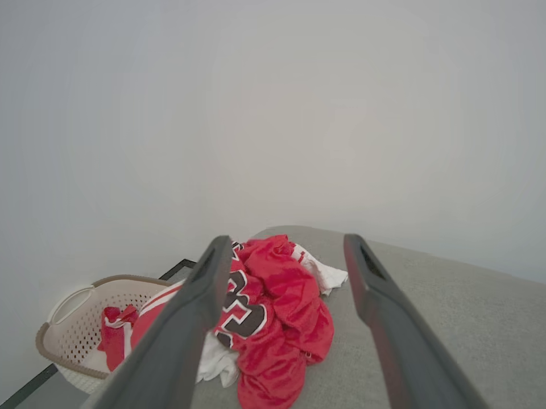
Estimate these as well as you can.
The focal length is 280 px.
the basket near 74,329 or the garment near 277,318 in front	The garment.
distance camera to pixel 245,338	26.6cm.
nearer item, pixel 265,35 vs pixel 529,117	Pixel 529,117.
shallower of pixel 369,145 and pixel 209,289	Pixel 209,289.
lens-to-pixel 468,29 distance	44.0cm.
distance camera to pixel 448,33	45.2cm.
